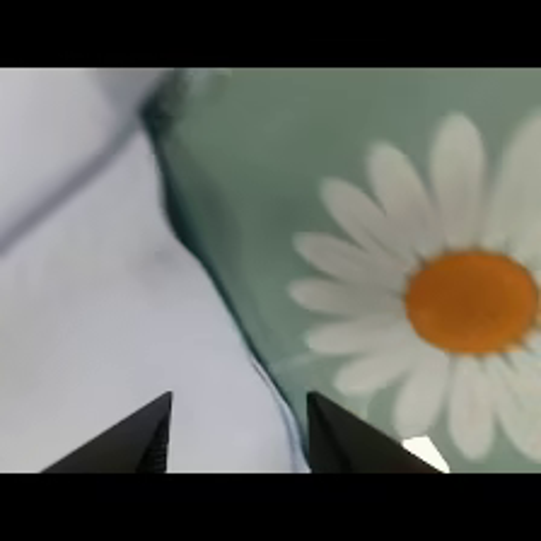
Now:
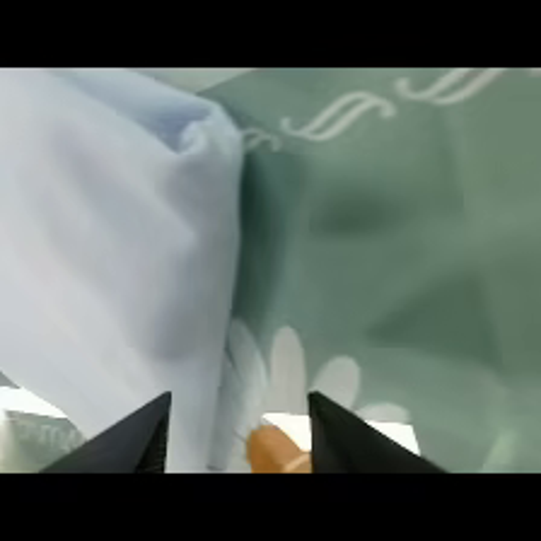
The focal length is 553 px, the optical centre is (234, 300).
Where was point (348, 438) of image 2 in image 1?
on the gripper
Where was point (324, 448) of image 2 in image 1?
on the gripper
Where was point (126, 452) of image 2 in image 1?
on the gripper
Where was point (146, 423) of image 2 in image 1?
on the gripper
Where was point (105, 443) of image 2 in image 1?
on the gripper
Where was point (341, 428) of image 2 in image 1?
on the gripper
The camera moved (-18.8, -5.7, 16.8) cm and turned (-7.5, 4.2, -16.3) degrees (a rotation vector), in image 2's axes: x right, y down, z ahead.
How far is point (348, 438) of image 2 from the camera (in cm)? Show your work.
In image 1: it moves with the camera, so can't triangulate
Depth ≈ 15.3 cm
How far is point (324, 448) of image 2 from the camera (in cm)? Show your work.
In image 1: it moves with the camera, so can't triangulate
Depth ≈ 17.3 cm
